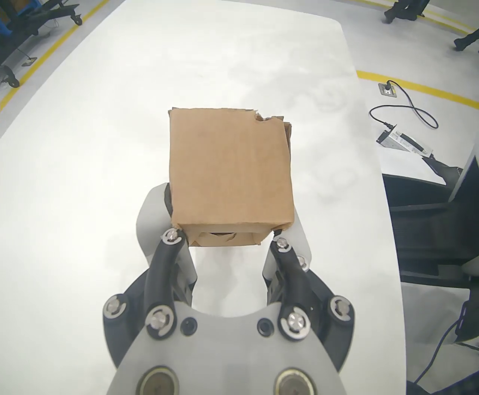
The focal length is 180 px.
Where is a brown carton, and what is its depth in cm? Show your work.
Position in the image: (232, 191)
Endpoints: (170, 177), (290, 175)
Size in pixels = √((290 - 170)² + (177 - 175)²) = 120 px
Actual size ≈ 6.9 cm
Distance = focal length × actual size / size in pixels = 180 × 6.9 / 120 = 10.3 cm
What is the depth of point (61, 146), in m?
0.250
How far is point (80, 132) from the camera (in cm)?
26.1
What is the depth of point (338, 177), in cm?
24.6
